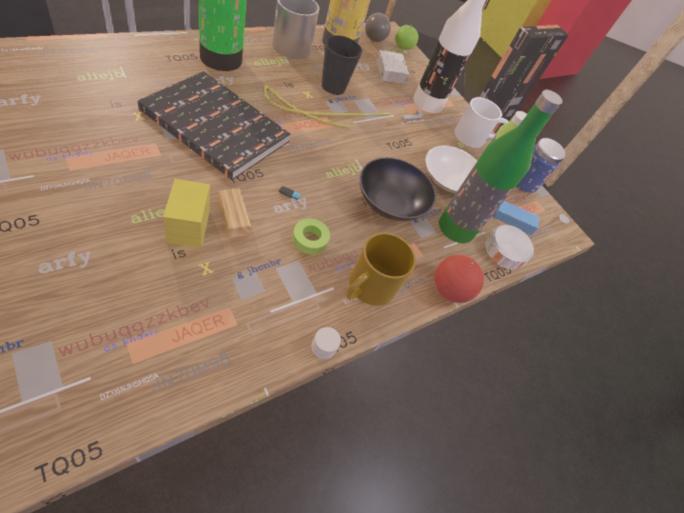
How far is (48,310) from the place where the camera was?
0.59 metres

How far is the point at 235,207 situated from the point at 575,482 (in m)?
1.54

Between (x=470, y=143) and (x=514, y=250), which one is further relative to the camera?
(x=470, y=143)

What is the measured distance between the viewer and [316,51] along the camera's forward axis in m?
1.07

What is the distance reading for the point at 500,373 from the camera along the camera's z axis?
5.571ft

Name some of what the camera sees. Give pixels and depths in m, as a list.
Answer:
- mug [386, 261]: 0.736 m
- block [186, 213]: 0.644 m

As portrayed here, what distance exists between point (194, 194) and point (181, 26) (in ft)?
7.24

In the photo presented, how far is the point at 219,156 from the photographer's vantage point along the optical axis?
0.78 metres

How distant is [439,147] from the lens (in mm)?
925

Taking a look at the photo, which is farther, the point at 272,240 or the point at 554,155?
the point at 554,155

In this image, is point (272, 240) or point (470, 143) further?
point (470, 143)

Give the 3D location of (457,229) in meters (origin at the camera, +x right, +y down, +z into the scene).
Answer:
(0.210, -0.049, 0.804)

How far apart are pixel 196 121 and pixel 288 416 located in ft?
3.20

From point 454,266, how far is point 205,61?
2.177 feet

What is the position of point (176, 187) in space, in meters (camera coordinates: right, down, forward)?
(-0.244, -0.103, 0.666)

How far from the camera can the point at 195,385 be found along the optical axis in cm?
57.7

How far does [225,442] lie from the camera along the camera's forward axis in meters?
1.34

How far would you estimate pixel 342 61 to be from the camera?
35.89 inches
